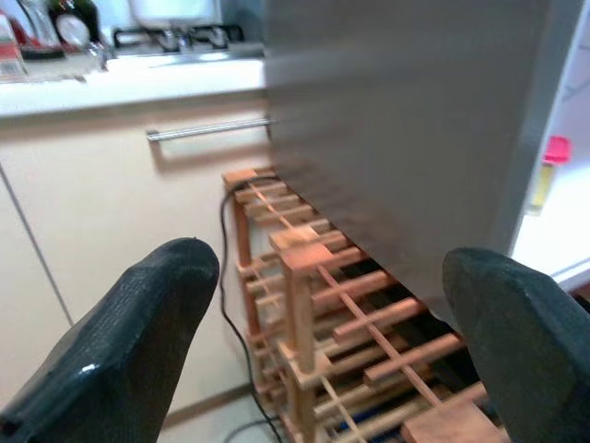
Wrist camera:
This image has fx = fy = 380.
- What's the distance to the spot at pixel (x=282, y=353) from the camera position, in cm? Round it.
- 52 centimetres.
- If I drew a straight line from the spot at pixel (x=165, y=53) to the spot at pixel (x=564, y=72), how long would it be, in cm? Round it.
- 52 centimetres.
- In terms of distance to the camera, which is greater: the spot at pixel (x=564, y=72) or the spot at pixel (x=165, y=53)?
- The spot at pixel (x=165, y=53).
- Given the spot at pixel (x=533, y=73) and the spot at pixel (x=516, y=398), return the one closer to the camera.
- The spot at pixel (x=516, y=398).
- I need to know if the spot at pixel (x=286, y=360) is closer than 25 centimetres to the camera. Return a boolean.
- False
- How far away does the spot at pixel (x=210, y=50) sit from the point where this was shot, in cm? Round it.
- 58 centimetres.
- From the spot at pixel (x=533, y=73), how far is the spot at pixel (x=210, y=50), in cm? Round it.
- 50 centimetres.
